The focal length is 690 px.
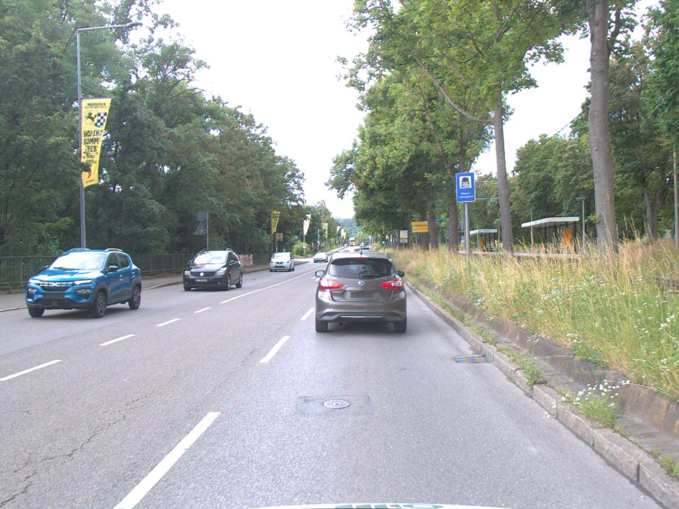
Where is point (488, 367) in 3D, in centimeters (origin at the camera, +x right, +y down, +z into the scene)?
(201, 146, 922)

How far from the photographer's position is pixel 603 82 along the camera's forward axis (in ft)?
38.0

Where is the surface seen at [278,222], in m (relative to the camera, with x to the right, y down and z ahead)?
(-6.92, -3.48, 77.86)

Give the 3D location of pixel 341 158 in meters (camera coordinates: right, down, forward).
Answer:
(0.15, -6.95, 52.05)

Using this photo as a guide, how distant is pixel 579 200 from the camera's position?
5833 centimetres

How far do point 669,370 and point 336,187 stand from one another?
46293 mm

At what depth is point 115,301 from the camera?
1620 cm

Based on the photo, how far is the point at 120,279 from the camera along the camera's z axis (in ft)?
54.7

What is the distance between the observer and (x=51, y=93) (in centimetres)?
2625

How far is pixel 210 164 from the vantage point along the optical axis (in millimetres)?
41778

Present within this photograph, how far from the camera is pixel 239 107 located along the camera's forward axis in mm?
59235

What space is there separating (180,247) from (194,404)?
4231 centimetres

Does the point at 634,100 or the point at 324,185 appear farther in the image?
the point at 324,185

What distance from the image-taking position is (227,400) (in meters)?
7.16

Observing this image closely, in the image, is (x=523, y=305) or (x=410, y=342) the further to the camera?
(x=410, y=342)

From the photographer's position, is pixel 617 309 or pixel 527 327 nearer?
pixel 617 309

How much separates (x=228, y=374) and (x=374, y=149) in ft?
98.9

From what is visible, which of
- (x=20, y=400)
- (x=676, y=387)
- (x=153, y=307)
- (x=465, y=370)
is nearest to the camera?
(x=676, y=387)

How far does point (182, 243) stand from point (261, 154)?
2452 cm

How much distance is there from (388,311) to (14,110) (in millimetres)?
18980

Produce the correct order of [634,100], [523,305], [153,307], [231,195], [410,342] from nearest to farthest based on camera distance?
[523,305] < [410,342] < [153,307] < [634,100] < [231,195]

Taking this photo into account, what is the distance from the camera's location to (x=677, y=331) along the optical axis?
5.55 m

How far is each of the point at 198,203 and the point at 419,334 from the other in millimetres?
30752
